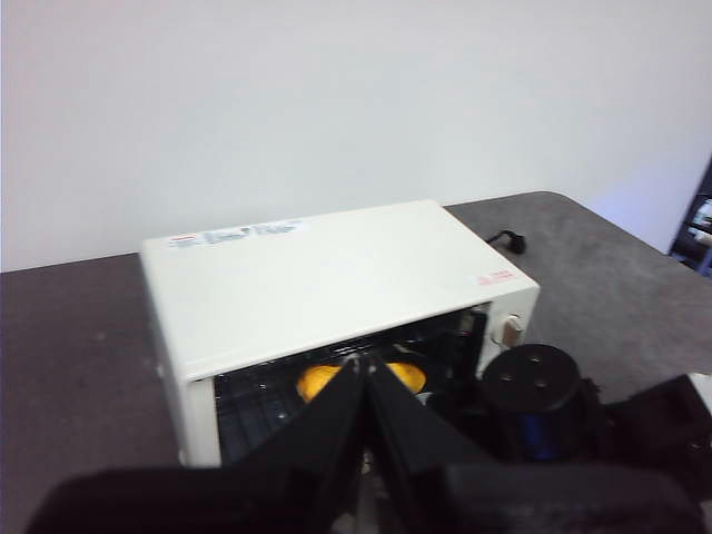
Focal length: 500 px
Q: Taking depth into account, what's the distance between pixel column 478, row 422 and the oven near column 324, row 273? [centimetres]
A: The estimated distance from the oven near column 324, row 273 to pixel column 478, row 422 is 22.9 centimetres.
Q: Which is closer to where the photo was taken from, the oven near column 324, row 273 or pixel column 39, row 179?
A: For the oven near column 324, row 273 versus pixel column 39, row 179, closer to the camera is the oven near column 324, row 273.
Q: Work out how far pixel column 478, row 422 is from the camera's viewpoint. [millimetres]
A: The camera sees pixel column 478, row 422 at a depth of 298 millimetres.
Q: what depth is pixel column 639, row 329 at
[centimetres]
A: Seen from the camera, pixel column 639, row 329 lies at a depth of 77.5 centimetres.
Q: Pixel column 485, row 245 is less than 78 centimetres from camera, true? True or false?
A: true
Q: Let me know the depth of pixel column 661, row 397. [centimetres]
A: The range from the camera to pixel column 661, row 397 is 29.0 centimetres.
